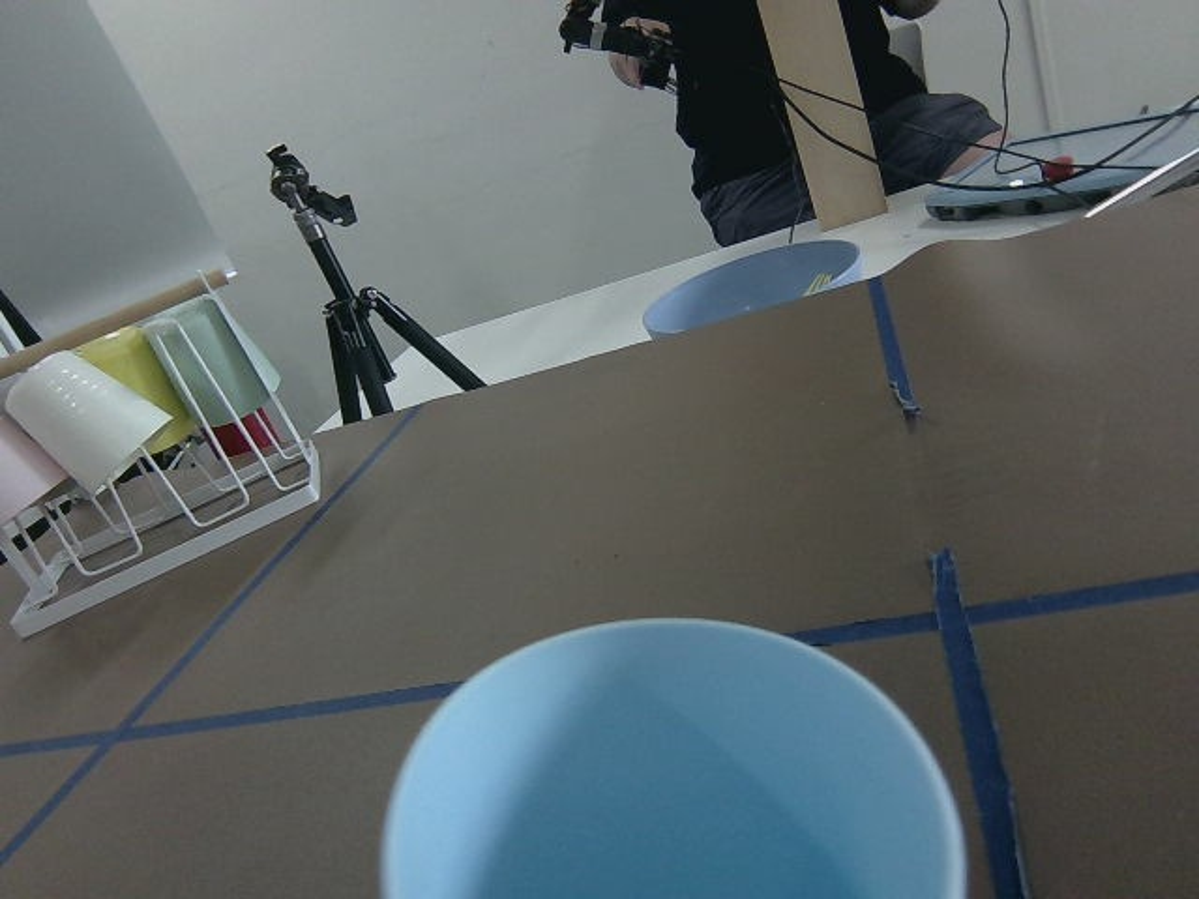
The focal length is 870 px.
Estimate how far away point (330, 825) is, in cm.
32.3
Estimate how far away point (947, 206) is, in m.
1.03
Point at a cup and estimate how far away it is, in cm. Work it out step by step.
Position in the image: (77, 411)
Edges: (38, 363), (134, 459)
Span in pixels = sqrt((134 - 38)^2 + (459 - 363)^2) = 136 px
Actual span: about 8.8 cm
Distance from the camera = focal length * actual span / span in pixels = 870 * 8.8 / 136 = 56.3 cm
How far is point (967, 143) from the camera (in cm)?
140.3
